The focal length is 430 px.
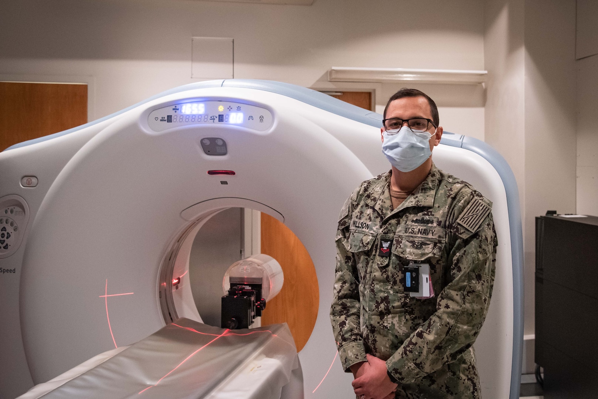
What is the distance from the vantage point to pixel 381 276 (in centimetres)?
98

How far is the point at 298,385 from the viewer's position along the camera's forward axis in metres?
1.47

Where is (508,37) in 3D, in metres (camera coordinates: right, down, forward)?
(1.32, -1.02, 2.69)

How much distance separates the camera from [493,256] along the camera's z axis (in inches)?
37.6

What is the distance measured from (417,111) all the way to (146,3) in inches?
95.8

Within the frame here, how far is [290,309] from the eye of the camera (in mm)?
2943

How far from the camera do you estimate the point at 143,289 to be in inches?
63.9

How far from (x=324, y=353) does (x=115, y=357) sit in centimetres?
66

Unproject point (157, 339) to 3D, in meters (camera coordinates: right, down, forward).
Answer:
(-0.50, 0.49, 1.50)

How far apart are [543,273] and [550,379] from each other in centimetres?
57

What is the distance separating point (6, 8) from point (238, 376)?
2811 millimetres

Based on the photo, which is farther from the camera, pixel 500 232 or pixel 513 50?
pixel 513 50

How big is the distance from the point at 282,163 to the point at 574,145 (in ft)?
7.07

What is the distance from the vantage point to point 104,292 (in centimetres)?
160

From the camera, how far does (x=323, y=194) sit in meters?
1.36

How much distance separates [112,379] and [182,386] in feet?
0.67

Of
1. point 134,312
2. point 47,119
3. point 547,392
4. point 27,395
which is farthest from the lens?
point 47,119

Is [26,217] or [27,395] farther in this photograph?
[26,217]

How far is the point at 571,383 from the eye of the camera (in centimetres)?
215

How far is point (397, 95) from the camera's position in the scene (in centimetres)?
104

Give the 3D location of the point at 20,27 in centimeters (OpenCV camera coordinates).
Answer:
(-177, -110, 271)

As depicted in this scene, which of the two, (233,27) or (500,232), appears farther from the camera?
(233,27)

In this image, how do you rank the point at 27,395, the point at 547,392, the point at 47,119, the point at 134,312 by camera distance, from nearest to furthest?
the point at 27,395 → the point at 134,312 → the point at 547,392 → the point at 47,119
